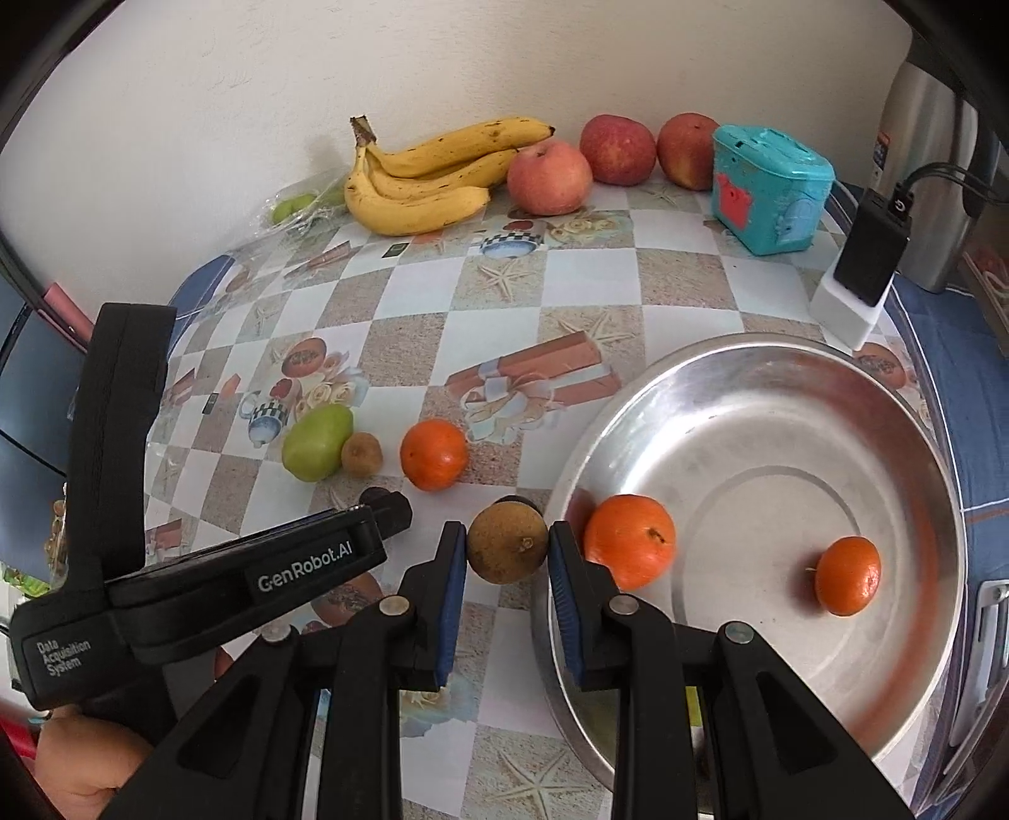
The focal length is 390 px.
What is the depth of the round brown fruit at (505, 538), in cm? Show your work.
True size: about 2.7 cm
Endpoints: (487, 507), (527, 577)
Size in the image = sqrt((527 - 487)^2 + (577 - 507)^2) = 81 px
Depth = focal length * true size / size in the image = 390 * 2.7 / 81 = 13.0 cm
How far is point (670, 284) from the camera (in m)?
0.229
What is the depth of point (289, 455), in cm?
20.6
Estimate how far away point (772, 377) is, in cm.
16.7
